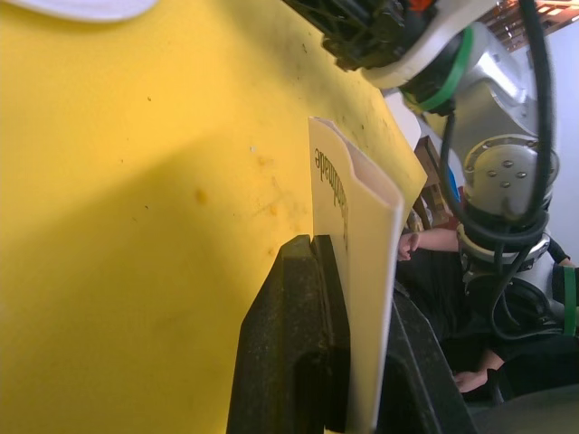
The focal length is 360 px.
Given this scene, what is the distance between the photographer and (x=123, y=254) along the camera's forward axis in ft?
0.330

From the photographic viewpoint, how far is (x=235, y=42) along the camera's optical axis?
0.594 ft

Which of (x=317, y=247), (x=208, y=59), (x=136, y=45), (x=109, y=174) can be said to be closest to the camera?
(x=317, y=247)

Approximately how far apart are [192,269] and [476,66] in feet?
0.611

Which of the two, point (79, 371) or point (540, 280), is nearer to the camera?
point (79, 371)

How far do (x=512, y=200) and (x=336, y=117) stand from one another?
5.12 inches

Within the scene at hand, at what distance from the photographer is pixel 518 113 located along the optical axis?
20.6cm

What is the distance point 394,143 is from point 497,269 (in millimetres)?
167

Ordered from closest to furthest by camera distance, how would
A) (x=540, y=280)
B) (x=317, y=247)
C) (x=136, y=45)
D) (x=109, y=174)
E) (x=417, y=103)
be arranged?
1. (x=317, y=247)
2. (x=109, y=174)
3. (x=136, y=45)
4. (x=417, y=103)
5. (x=540, y=280)

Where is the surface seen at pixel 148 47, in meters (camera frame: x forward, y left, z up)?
(0.132, 0.053, 0.064)

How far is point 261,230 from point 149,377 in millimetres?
74

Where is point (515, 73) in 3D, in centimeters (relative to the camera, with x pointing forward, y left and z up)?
(20.1, -12.8, 8.2)

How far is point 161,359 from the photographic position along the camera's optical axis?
101 mm

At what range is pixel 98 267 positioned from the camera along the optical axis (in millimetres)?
94

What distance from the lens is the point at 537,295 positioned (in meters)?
0.266

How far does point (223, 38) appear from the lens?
0.572 feet

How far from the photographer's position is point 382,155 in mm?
325

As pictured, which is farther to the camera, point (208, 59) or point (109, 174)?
point (208, 59)

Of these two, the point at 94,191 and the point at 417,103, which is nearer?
the point at 94,191

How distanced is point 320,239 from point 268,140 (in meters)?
0.109

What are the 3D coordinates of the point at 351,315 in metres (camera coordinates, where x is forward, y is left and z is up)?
(0.060, -0.010, -0.016)

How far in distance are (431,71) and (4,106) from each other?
19.1 centimetres

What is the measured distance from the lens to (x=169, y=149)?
0.125 meters
